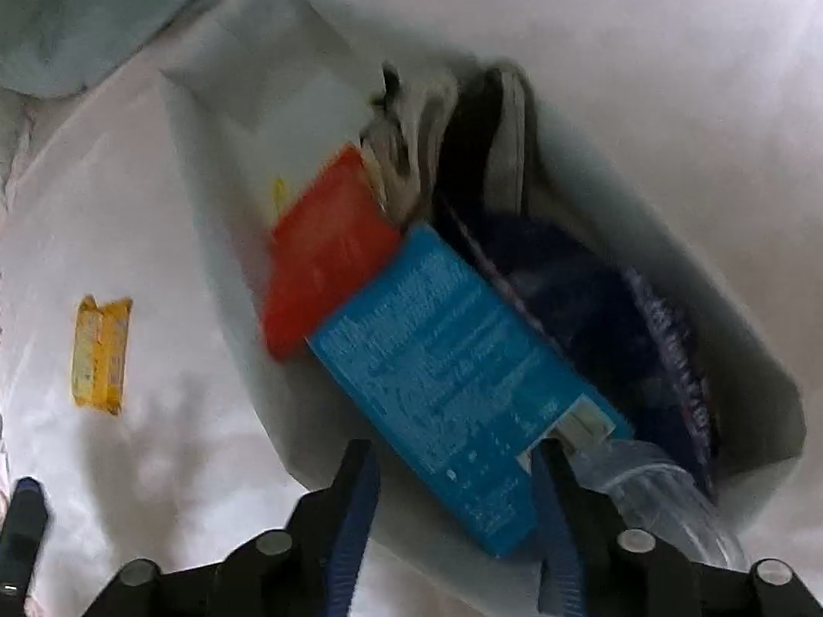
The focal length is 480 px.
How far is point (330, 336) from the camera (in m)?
0.166
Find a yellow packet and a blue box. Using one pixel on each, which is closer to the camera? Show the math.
Yellow packet: at (97, 375), depth ≈ 33.8 cm
Blue box: at (435, 358), depth ≈ 15.6 cm
Comparison: 15.6 < 33.8
Closer to the camera: blue box
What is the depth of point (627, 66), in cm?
23.9
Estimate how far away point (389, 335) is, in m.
0.161
